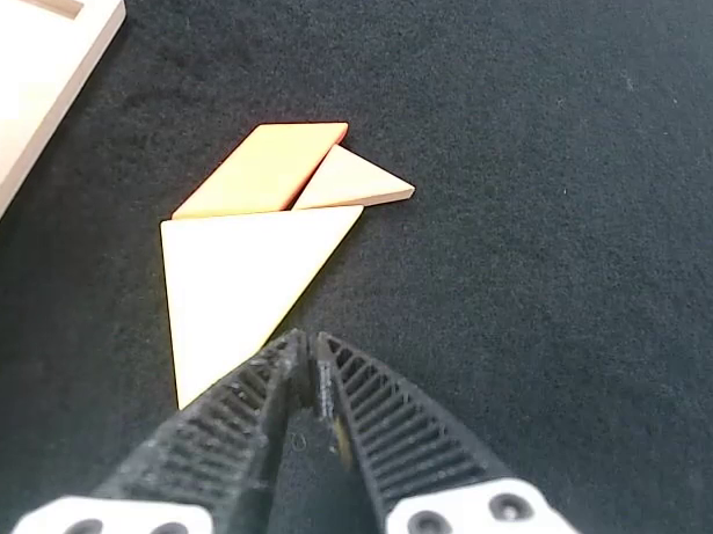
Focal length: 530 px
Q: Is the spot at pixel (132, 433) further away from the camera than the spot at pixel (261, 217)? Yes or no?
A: no
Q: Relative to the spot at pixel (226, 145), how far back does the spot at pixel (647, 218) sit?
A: 44 millimeters
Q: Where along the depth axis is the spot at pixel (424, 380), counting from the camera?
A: 177 millimeters
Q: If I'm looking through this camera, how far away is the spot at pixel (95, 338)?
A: 155 millimeters
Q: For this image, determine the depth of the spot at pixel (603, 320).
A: 206 millimeters
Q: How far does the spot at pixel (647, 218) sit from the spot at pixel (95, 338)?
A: 221 millimeters
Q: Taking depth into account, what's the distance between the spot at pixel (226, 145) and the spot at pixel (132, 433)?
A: 100 millimeters
